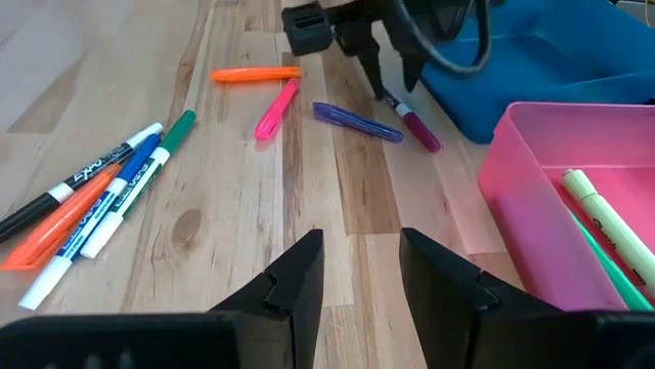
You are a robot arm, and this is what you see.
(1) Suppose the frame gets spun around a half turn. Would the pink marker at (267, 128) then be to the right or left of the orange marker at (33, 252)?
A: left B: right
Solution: A
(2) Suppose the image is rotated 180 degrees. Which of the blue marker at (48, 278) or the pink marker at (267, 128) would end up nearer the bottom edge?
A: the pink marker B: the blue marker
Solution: A
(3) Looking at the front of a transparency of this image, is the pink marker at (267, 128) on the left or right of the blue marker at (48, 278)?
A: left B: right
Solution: B
